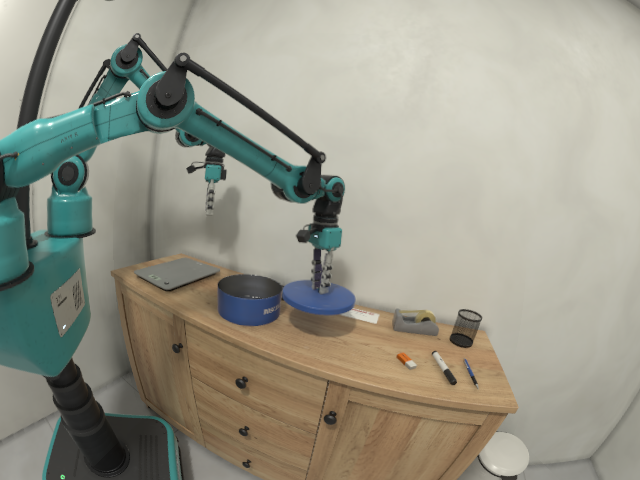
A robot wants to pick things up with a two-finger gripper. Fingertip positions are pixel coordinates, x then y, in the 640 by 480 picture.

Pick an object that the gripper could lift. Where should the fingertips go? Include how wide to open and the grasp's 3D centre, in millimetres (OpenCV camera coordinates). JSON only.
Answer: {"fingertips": [[397, 367], [417, 361]], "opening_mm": 69, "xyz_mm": [222, 313, 587]}

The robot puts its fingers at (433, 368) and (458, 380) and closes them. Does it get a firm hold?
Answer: Yes

